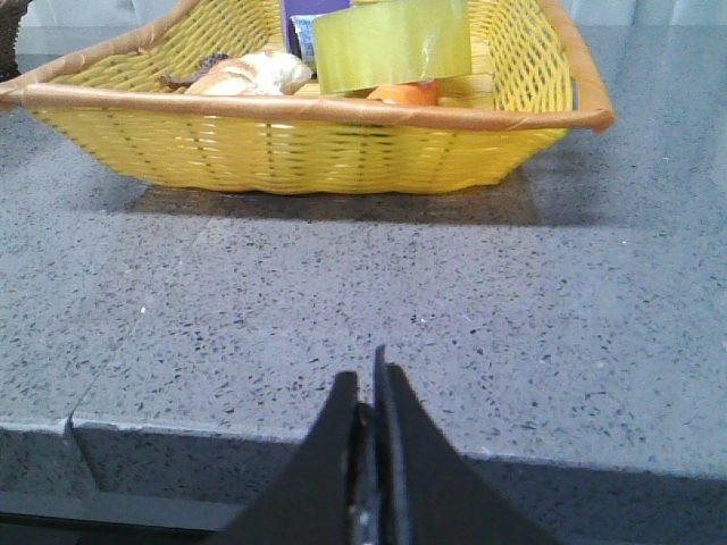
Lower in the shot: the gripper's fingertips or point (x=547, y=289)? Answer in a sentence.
The gripper's fingertips are lower in the shot.
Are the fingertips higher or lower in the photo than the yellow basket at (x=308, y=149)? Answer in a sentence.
The fingertips are lower in the photo.
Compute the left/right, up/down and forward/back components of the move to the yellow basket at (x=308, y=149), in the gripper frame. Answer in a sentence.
The hand-frame displacement from the fingertips to the yellow basket at (x=308, y=149) is 0.029 metres left, 0.026 metres up and 0.175 metres forward.
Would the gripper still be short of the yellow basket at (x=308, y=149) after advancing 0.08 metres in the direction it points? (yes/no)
Yes.
